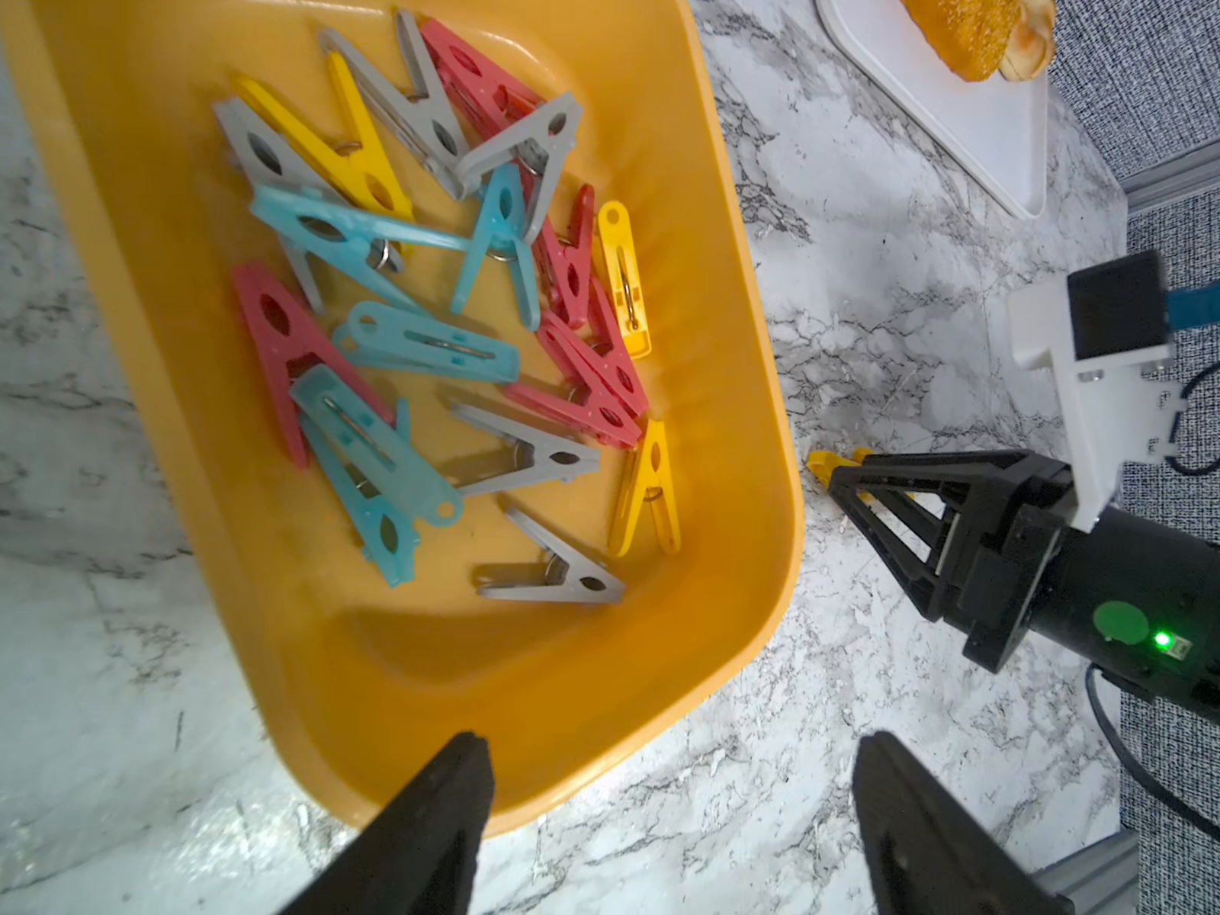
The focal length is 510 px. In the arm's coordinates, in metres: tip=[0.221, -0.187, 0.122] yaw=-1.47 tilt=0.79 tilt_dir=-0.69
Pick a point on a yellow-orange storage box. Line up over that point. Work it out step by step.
Yellow-orange storage box: at (550, 713)
Going straight down, the gripper lands at: (486, 631)
Offset right in the picture ≈ 0.011 m
Offset up in the picture ≈ -0.019 m
Picture right, in the arm's axes = (cos(yaw), sin(yaw)) = (cos(-1.47), sin(-1.47)) = (0.101, -0.995)
Picture up, in the arm's axes = (-sin(yaw), cos(yaw)) = (0.995, 0.101)
Move = offset right · picture right + offset up · picture up = 0.011 · (0.101, -0.995) + (-0.019) · (0.995, 0.101) = (-0.018, -0.013) m
New position = tip + move = (0.221, -0.187) + (-0.018, -0.013) = (0.203, -0.200) m
Distance to move = √((-0.018)² + (-0.013)²) = 0.022 m
Lined up before the move (within 0.02 m)? 0.022 ≥ 0.02, so no
